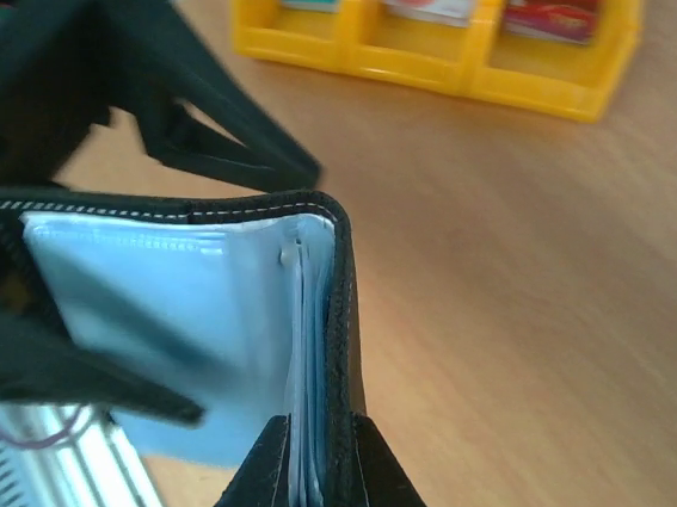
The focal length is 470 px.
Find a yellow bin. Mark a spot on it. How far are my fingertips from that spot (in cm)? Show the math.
Where the fingertips would meet: pixel (319, 439), depth ≈ 9.5 cm
Yellow bin: pixel (482, 62), depth ≈ 41.4 cm
Ahead = object depth - fingertip depth = 41.4 - 9.5 = 31.9 cm
Right of the fingertips ≈ 14.7 cm
Down from the fingertips ≈ -22.1 cm
Straight-line distance = sqrt(ahead^2 + right^2 + down^2) = sqrt(31.9^2 + 14.7^2 + (-22.1)^2) = 41.5 cm
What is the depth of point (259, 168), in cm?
15.8
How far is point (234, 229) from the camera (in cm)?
10.4
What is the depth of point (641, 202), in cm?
41.0
